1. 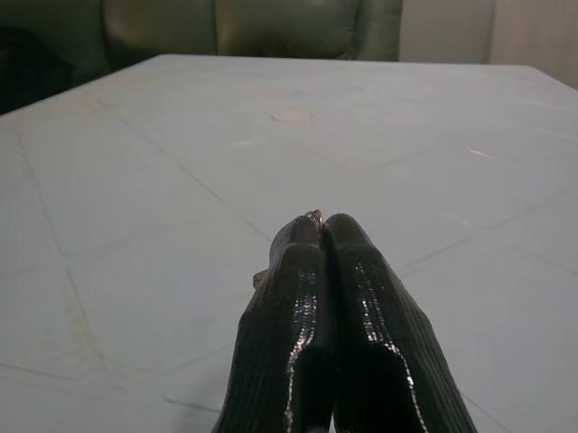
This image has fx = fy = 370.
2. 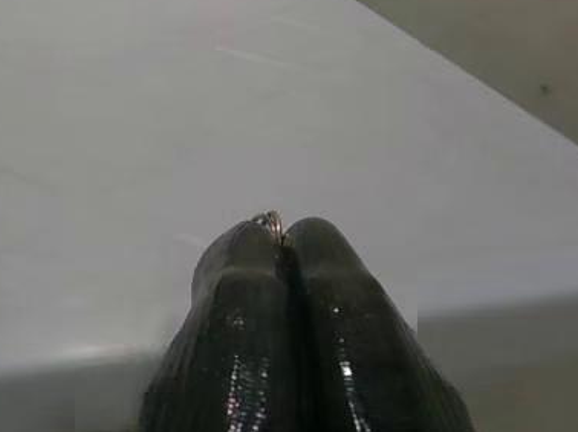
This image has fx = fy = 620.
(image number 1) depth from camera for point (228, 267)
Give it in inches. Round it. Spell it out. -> Eight inches
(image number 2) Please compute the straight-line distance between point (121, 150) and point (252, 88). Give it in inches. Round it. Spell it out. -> Five inches
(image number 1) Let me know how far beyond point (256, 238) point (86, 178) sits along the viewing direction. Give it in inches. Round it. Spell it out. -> Three inches
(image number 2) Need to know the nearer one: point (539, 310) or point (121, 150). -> Point (539, 310)
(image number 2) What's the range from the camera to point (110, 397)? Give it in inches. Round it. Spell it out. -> Eight inches
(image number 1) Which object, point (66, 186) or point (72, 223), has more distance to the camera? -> Point (66, 186)
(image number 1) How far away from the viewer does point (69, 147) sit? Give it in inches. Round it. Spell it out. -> Fifteen inches
